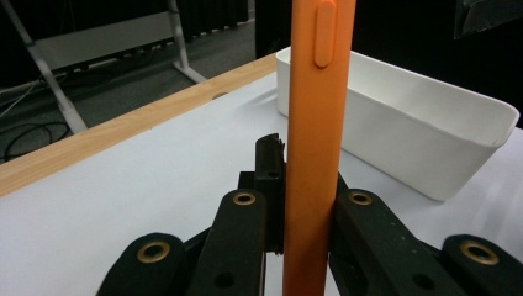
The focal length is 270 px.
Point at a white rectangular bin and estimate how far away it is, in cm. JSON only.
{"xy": [426, 128], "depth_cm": 26.4}
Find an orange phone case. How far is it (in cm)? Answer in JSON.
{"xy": [322, 16], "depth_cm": 6.1}
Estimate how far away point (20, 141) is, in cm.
133.0
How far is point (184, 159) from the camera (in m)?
0.35
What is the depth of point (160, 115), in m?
0.46
